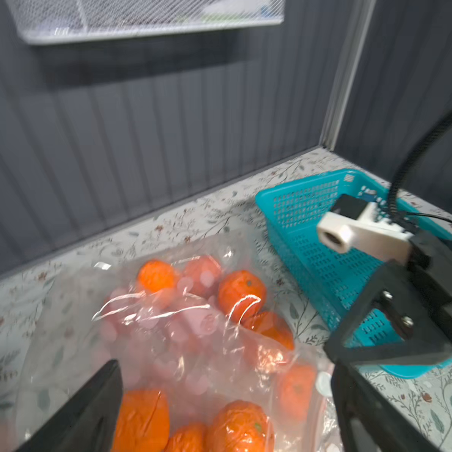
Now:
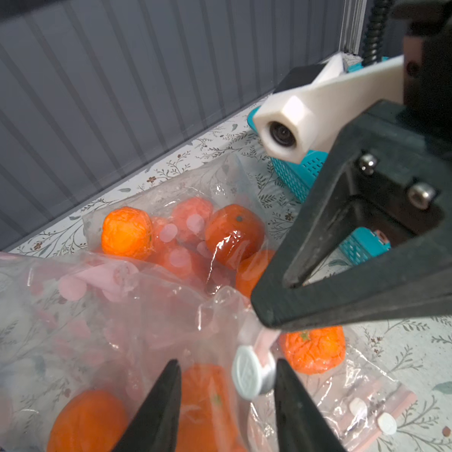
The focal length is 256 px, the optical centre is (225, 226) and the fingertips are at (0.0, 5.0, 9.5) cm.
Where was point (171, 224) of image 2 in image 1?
[187, 276]
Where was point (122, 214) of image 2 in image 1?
[155, 266]
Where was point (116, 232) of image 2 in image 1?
[151, 280]
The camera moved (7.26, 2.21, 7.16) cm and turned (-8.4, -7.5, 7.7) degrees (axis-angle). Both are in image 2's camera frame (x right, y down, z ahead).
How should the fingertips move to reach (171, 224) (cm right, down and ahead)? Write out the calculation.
Same point in image 1: (187, 276)
Lens distortion: small
Corrected for the turn = (187, 276) rotated by (8.4, 7.5, -7.7) degrees = (225, 240)
Parallax in x = 225 - 171 = 54 px
Pixels from centre = 225 - 225 = 0 px
Depth = (focal length × move right - pixels from centre × move ahead) / parallax = (256 × 7.26 - 0 × 7.16) / 54 = (1858.56 - 0) / 54 = 1858.56 / 54 = 34.4 cm
Right of the camera = (x - centre x) × depth / focal length = (171 - 225) × 34.4 / 256 = -7.3 cm
Down from the camera = (y - centre y) × depth / focal length = (224 - 226) × 34.4 / 256 = -0.3 cm
From the fingertips = (right, down, depth) - fingertips = (-7.3, -0.3, 34.4) - (0.0, 5.0, 9.5) = (-7.3, -5.3, 24.9) cm
Between the fingers? no
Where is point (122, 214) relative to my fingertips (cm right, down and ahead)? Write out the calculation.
Same point in image 1: (155, 266)
Lens distortion: small
Corrected for the turn = (155, 266) rotated by (8.4, 7.5, -7.7) degrees = (194, 234)
Parallax in x = 194 - 122 = 72 px
Pixels from centre = 194 - 225 = -31 px
Depth = (focal length × move right - pixels from centre × move ahead) / parallax = (256 × 7.26 - (-31) × 7.16) / 72 = (1858.56 - (-221.96)) / 72 = 2080.52 / 72 = 28.9 cm
Right of the camera = (x - centre x) × depth / focal length = (122 - 225) × 28.9 / 256 = -11.6 cm
Down from the camera = (y - centre y) × depth / focal length = (214 - 226) × 28.9 / 256 = -1.4 cm
From the fingertips = (right, down, depth) - fingertips = (-11.6, -1.4, 28.9) - (0.0, 5.0, 9.5) = (-11.6, -6.4, 19.4) cm
Between the fingers? no
